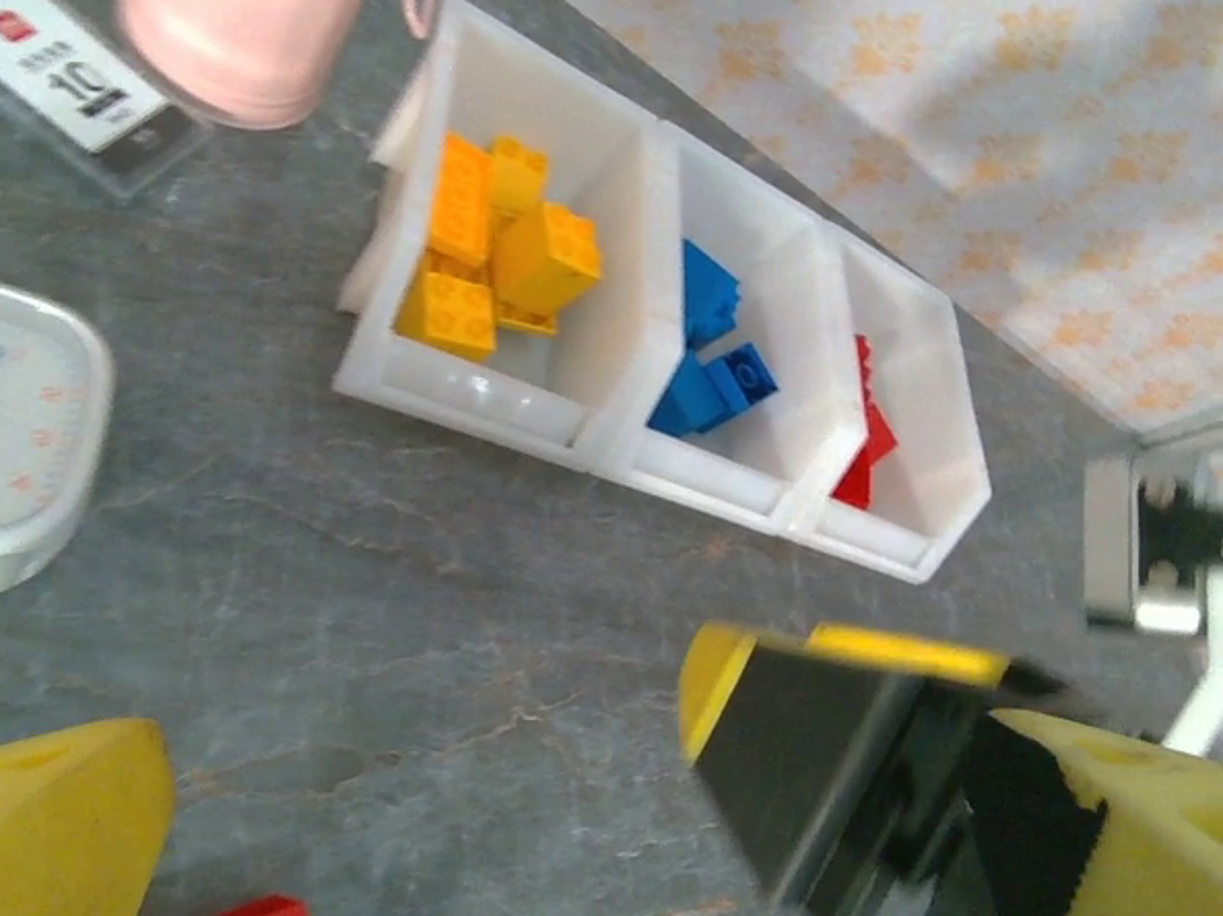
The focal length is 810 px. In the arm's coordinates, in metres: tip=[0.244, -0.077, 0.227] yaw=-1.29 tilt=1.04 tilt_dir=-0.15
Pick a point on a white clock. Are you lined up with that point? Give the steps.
White clock: pixel (7, 376)
Going straight down, the gripper lands at: (172, 813)
Gap right in the image ≈ -0.077 m
Gap up in the image ≈ 0.119 m
Image right, in the arm's axes = (cos(yaw), sin(yaw)) = (cos(-1.29), sin(-1.29)) = (0.277, -0.961)
Image up, in the arm's axes = (-sin(yaw), cos(yaw)) = (0.961, 0.277)
Move = gap right × image right + gap up × image up = -0.077 × (0.277, -0.961) + 0.119 × (0.961, 0.277) = (0.093, 0.107) m
Target = tip + move = (0.244, -0.077) + (0.093, 0.107) = (0.337, 0.030) m
Length of the move = √(0.093² + 0.107²) = 0.142 m
Lined up (within 0.02 m)? 0.142 ≥ 0.02, so no
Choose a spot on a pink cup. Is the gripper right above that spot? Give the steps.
Pink cup: pixel (244, 31)
Going straight down, the gripper lands at: (172, 813)
Gap right in the image ≈ -0.038 m (as if seen from straight overhead; perspective puts the point's pixel right of the landing spot)
Gap up in the image ≈ 0.282 m
Image right, in the arm's axes = (cos(yaw), sin(yaw)) = (cos(-1.29), sin(-1.29)) = (0.277, -0.961)
Image up, in the arm's axes = (-sin(yaw), cos(yaw)) = (0.961, 0.277)
Move = gap right × image right + gap up × image up = -0.038 × (0.277, -0.961) + 0.282 × (0.961, 0.277) = (0.260, 0.115) m
Target = tip + move = (0.244, -0.077) + (0.260, 0.115) = (0.504, 0.038) m
Length of the move = √(0.260² + 0.115²) = 0.284 m
Lined up (within 0.02 m)? 0.284 ≥ 0.02, so no
